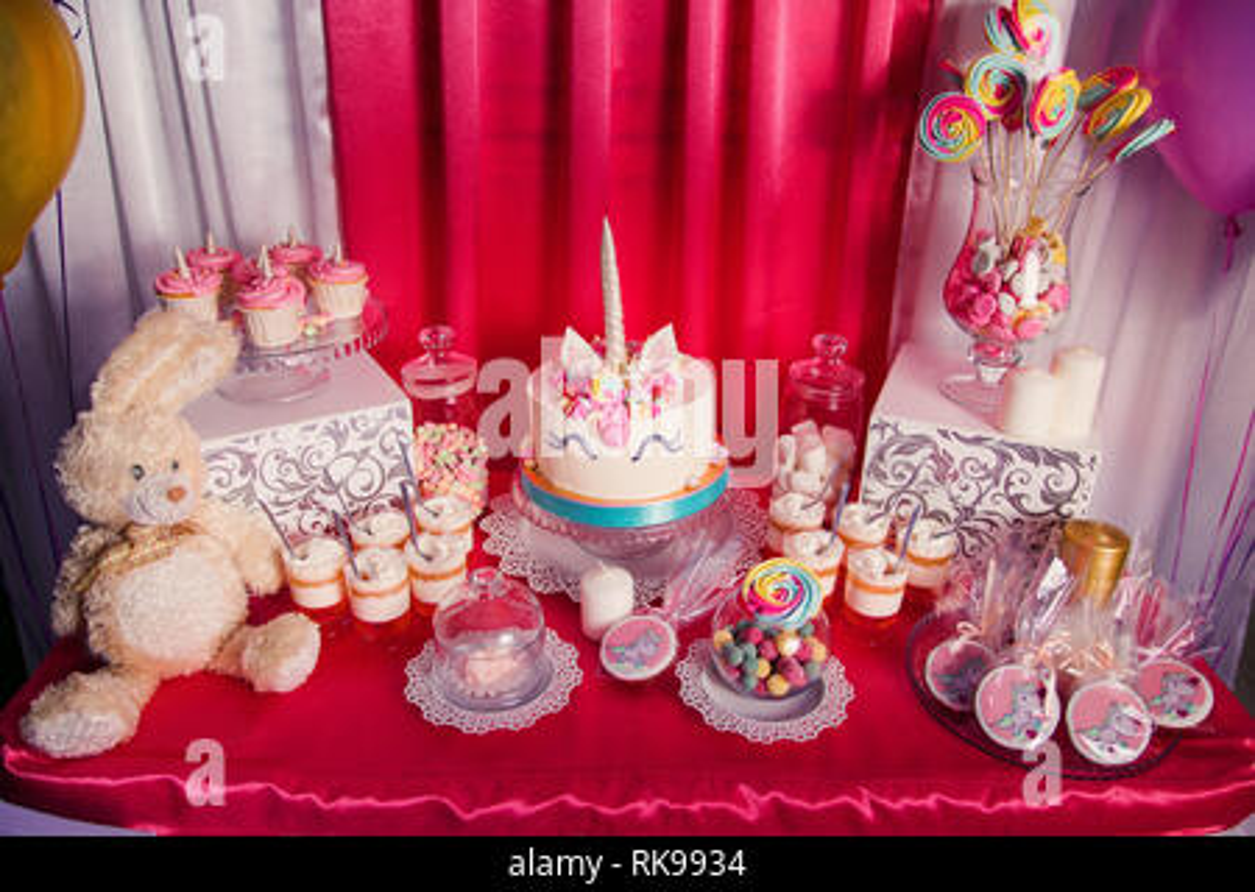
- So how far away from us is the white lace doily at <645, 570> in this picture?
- Depth: 1.186 metres.
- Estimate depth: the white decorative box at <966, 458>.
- It's 1.137 metres away.
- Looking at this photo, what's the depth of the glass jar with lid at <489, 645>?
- I'd say 1.038 metres.
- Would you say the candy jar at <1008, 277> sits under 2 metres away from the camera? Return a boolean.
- True
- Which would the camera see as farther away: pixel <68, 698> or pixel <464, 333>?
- Pixel <464, 333> sits farther back.
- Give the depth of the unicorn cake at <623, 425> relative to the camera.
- The depth is 1.072 metres.
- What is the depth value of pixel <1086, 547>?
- About 1.059 metres from the camera.
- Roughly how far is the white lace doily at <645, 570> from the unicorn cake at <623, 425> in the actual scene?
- About 0.181 metres.
